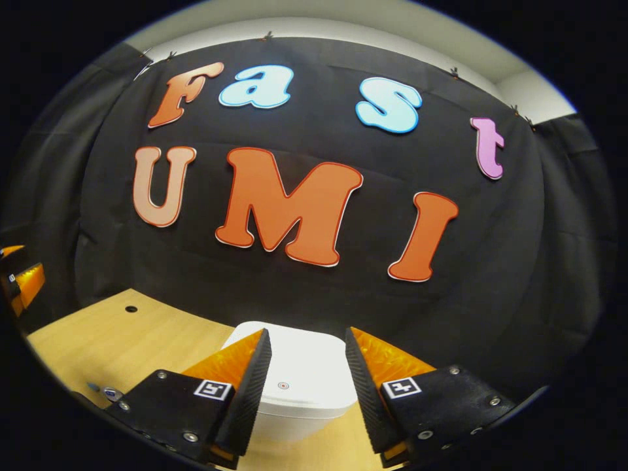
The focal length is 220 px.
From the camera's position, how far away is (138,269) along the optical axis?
617 millimetres

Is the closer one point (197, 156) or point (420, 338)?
point (197, 156)

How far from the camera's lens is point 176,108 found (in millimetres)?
461

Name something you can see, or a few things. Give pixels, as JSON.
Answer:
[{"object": "can", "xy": [110, 393]}, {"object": "bin", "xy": [296, 379]}]

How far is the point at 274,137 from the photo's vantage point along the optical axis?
1.559ft

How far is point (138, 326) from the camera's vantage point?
443 mm

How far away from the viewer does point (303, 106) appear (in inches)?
17.83

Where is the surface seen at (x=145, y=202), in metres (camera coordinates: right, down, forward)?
(-0.579, -0.136, 0.542)

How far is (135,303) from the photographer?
1.822ft

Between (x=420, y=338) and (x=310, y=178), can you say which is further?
(x=420, y=338)

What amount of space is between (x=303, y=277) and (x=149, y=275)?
613mm

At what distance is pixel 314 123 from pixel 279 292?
1.746ft

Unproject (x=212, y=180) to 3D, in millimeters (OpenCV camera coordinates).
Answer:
(-276, -172, 508)

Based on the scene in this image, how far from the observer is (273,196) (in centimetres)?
50.4

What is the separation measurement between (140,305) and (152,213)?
422 millimetres

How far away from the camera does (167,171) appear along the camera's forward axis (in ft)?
1.676

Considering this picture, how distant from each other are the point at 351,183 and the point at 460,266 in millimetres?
444
